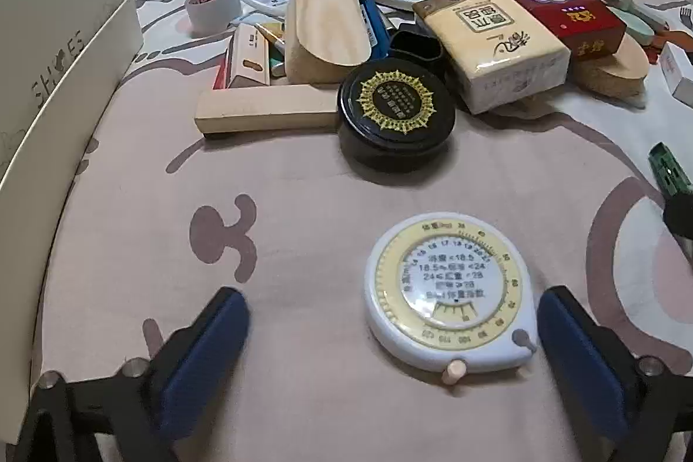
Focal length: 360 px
Operator: Measured horizontally, which side edge of the photo is a longer distance from the white box at <673, 60>: left or right?
A) right
B) left
Robot: B
Operator: Suppose the white box at <673, 60> and a cup placed at the exact middle of the image trade positions. Which way does the white box at <673, 60> travel, left or right?
A) left
B) right
Robot: A
